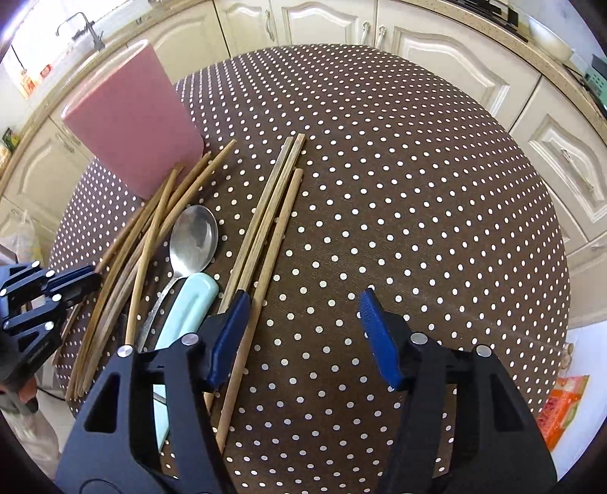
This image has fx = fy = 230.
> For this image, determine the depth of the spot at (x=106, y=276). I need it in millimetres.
144 mm
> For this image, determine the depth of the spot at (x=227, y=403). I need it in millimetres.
107 mm
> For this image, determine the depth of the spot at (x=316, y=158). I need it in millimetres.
167 mm
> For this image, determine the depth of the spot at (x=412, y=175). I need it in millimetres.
156 mm
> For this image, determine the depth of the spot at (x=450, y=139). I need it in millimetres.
167 mm
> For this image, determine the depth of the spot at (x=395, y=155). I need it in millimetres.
163 mm
